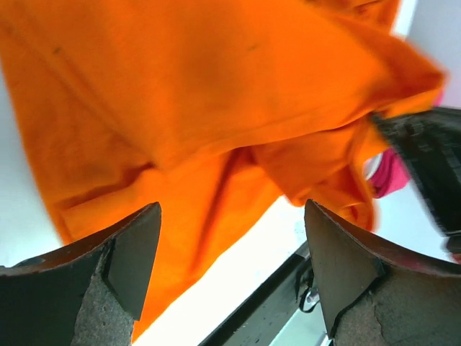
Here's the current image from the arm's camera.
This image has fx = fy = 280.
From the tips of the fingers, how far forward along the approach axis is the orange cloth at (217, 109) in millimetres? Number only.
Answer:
43
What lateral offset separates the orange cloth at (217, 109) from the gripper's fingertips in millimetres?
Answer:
left: 8
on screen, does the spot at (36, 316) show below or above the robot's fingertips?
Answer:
below
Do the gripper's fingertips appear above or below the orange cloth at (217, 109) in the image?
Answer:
below
